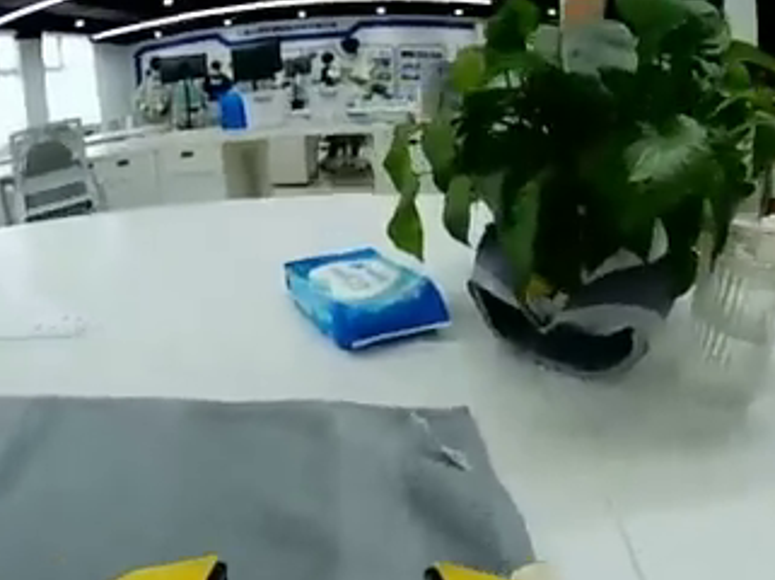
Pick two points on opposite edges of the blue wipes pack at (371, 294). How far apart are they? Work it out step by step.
True size ≈ 12.8 cm
Endpoints: (300, 309), (435, 282)
Apparent size = √((435 − 300)² + (309 − 282)²) = 138 px
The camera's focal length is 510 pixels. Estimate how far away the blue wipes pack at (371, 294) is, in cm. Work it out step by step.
Depth = focal length × true size ÷ apparent size = 510 × 12.8 ÷ 138 = 47.3 cm
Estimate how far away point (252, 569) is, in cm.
23.6
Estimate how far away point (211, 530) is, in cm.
26.1
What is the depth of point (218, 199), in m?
2.58
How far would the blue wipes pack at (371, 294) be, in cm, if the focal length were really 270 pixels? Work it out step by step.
Depth = focal length × true size ÷ apparent size = 270 × 12.8 ÷ 138 = 25.0 cm
